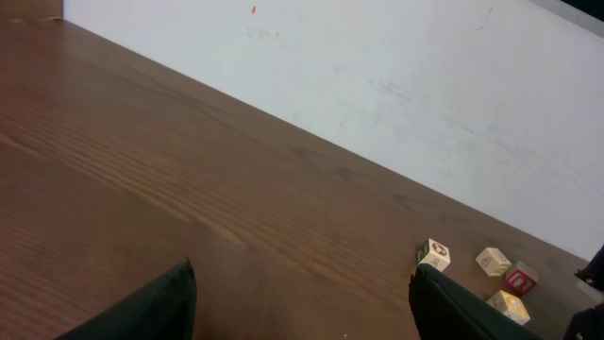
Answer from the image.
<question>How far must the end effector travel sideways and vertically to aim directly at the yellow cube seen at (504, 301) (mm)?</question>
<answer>244 mm right / 233 mm down</answer>
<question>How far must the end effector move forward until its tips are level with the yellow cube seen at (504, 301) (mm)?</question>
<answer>191 mm</answer>
